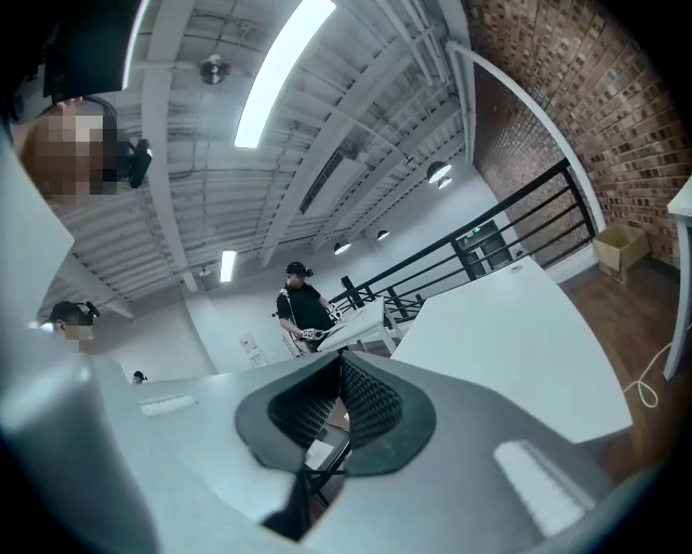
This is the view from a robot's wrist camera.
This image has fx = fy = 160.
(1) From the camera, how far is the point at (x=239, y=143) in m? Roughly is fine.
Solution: 0.9
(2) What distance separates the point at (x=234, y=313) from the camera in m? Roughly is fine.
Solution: 3.5
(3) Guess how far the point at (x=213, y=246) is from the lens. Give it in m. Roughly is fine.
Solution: 2.6
